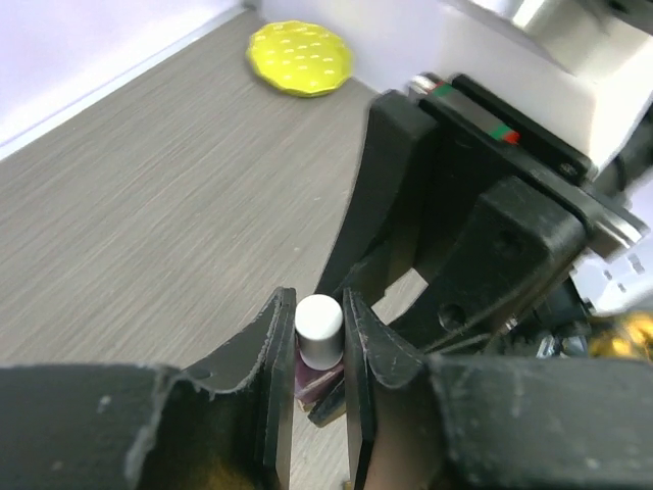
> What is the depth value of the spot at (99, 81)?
~661 mm
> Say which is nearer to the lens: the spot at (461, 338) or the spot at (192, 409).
the spot at (192, 409)
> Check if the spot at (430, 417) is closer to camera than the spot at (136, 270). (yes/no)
yes
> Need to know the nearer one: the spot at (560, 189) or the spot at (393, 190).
the spot at (560, 189)
